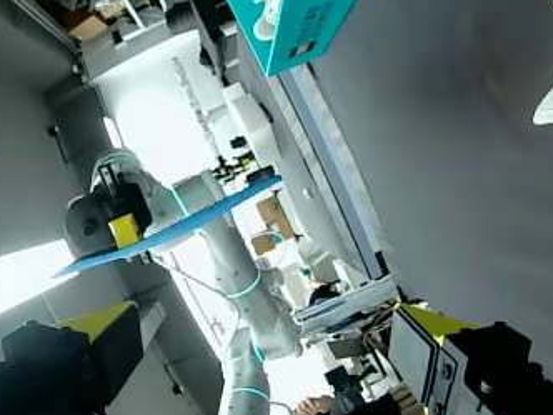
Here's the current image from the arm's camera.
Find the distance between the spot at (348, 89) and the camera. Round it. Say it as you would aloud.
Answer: two feet
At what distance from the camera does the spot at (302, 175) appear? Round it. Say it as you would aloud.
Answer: six feet
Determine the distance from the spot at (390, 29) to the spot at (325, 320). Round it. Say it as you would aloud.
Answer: seven feet
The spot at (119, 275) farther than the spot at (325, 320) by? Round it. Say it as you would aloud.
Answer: nine feet
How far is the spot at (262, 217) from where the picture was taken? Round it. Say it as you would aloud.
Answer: sixteen feet
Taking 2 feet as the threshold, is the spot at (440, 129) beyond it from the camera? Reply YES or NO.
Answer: NO
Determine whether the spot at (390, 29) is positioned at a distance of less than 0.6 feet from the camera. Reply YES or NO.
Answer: NO
